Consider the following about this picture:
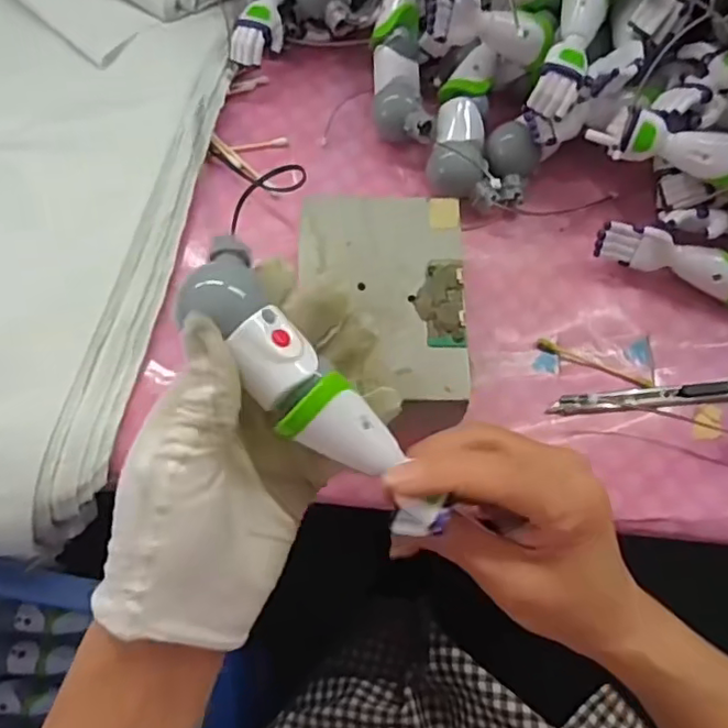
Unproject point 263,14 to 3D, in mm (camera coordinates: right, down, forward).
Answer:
(-69, -238, 434)

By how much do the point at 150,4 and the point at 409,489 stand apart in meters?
0.42

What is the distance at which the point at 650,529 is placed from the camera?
35.8 centimetres

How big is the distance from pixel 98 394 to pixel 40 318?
0.195ft

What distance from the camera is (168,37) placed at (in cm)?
45.5

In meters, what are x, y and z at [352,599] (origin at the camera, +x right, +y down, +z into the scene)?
(-0.010, 0.204, 0.552)

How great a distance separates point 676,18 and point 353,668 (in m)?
0.52

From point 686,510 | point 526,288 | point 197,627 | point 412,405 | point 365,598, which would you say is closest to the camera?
point 197,627

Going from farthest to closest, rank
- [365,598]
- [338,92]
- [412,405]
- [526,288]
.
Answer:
[365,598] > [338,92] > [526,288] > [412,405]

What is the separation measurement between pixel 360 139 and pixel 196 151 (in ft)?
0.37

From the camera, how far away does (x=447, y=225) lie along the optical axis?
360mm

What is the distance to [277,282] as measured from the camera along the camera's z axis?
0.28m

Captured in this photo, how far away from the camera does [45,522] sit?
36.5 centimetres

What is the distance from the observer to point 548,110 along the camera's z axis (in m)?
0.38

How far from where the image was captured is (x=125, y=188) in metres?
0.41

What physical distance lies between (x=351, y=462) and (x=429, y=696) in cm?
32.9

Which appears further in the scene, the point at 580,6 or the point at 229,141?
the point at 229,141

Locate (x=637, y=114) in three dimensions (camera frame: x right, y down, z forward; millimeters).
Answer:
(158, -144, 367)

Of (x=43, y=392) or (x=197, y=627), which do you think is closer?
(x=197, y=627)

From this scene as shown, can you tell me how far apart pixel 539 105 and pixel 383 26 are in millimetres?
122

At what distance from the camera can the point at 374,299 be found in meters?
0.34

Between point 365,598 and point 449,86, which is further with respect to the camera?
point 365,598

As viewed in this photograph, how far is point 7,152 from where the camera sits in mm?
439
